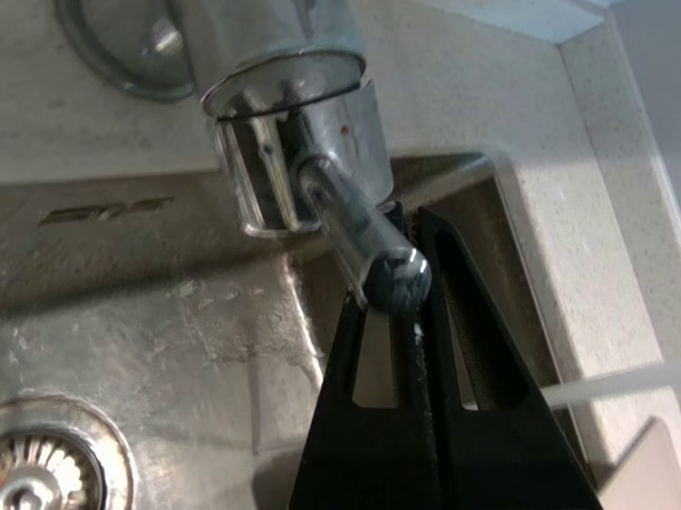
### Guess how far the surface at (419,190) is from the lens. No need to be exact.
About 17 inches.

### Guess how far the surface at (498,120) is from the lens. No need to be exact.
About 15 inches.

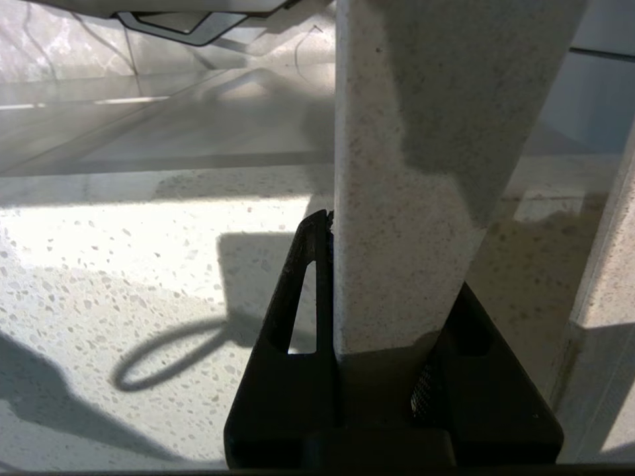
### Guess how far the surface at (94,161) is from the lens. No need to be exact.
About 12 inches.

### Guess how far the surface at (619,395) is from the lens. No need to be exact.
About 6 inches.

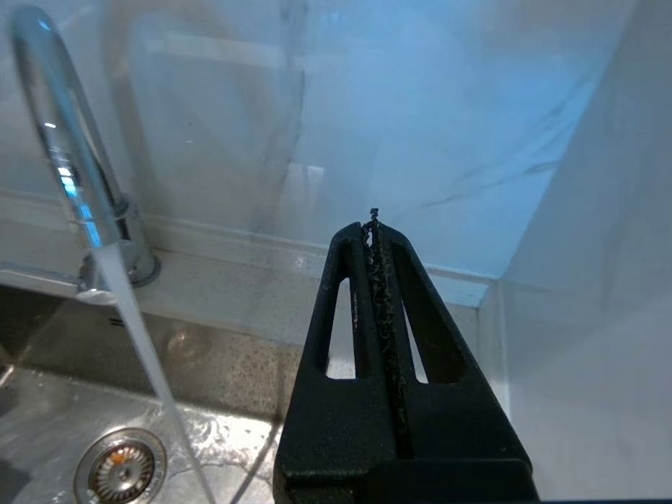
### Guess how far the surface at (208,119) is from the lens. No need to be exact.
About 17 inches.

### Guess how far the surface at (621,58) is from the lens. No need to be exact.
About 13 inches.

